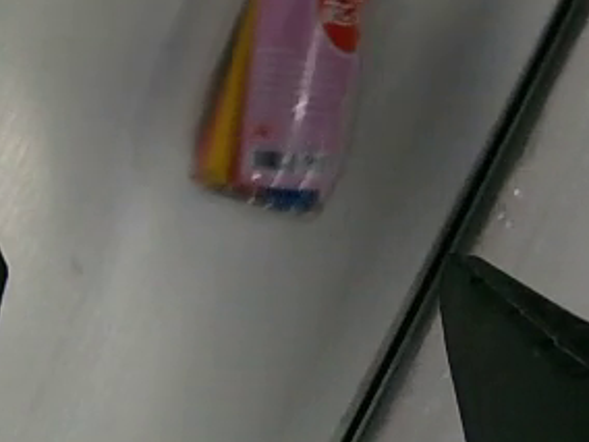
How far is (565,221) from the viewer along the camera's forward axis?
0.29 m

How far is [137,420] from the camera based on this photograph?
0.28 m

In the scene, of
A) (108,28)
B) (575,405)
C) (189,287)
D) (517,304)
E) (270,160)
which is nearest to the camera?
(575,405)

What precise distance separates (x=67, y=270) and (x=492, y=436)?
18.1 centimetres

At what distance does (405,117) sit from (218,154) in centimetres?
7.7

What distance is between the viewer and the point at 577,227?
0.29 meters

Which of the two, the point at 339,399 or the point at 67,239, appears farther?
the point at 339,399

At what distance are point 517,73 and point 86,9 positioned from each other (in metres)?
0.15

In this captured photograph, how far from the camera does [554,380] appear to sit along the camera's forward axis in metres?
0.10

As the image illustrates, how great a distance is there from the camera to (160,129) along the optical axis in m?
0.27

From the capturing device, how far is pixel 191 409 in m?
0.29

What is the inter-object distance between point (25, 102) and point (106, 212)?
4.4cm

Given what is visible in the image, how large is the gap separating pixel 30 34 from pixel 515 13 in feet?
0.53

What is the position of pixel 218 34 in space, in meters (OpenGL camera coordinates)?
(-0.025, 0.061, -0.262)

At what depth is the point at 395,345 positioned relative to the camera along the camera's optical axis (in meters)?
0.30

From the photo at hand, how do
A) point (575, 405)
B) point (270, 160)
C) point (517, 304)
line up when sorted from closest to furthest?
point (575, 405) → point (517, 304) → point (270, 160)

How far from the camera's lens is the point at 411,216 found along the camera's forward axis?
0.942ft

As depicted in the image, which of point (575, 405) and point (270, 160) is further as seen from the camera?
point (270, 160)

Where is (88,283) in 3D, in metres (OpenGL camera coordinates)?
(-0.069, -0.021, -0.271)

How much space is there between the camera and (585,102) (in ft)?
0.93

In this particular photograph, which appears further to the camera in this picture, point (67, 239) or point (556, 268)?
point (556, 268)

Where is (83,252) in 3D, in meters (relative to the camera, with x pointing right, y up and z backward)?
(-0.070, -0.010, -0.268)

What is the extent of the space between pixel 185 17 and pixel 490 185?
120mm
